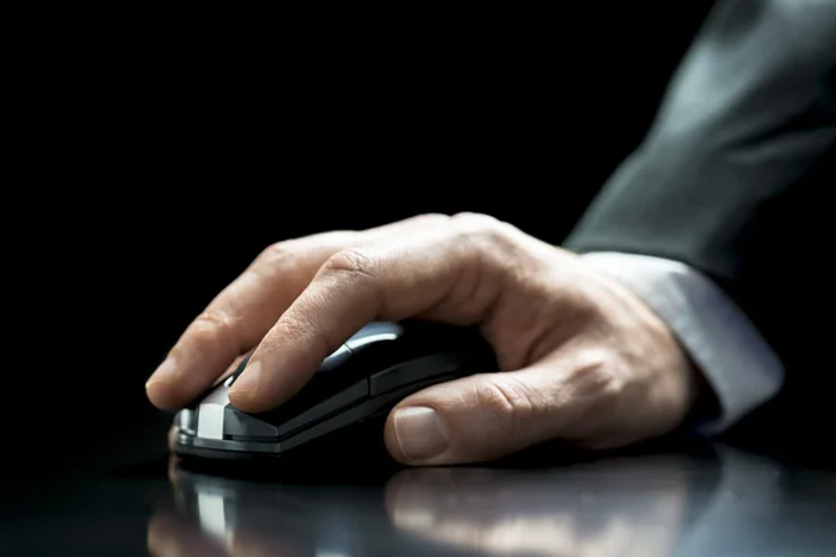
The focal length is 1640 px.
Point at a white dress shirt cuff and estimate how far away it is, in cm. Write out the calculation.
Location: (702, 330)
Edges: (615, 252), (768, 400)
Size in pixels = √((768 − 615)² + (400 − 252)²) = 213 px
Real size ≈ 7.1 cm
Distance = focal length × real size / size in pixels = 1640 × 7.1 / 213 = 54.7 cm
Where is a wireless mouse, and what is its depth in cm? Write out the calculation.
Location: (336, 390)
Edges: (174, 449), (481, 337)
Size in pixels = √((481 − 174)² + (449 − 337)²) = 327 px
Real size ≈ 9.4 cm
Distance = focal length × real size / size in pixels = 1640 × 9.4 / 327 = 47.1 cm
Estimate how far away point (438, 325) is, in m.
0.51
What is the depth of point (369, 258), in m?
0.47
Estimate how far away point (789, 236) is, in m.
0.54
